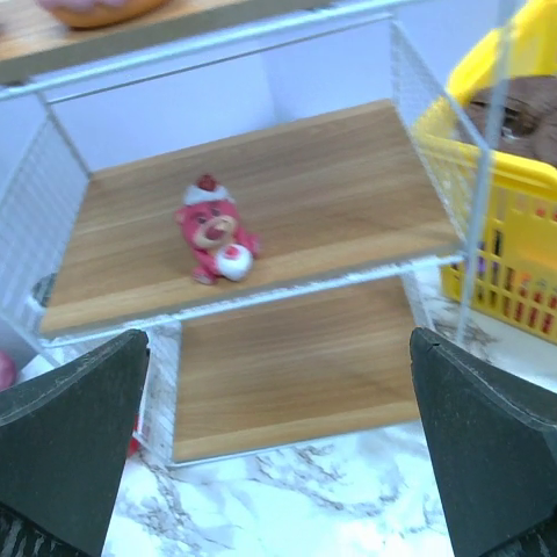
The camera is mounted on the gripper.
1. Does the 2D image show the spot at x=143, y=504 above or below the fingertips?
below
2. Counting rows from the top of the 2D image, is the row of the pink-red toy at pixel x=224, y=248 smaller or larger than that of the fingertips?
smaller
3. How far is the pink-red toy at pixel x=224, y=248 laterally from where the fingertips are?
3.8 cm to the left
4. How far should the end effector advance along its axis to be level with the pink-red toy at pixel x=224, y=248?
11.9 cm
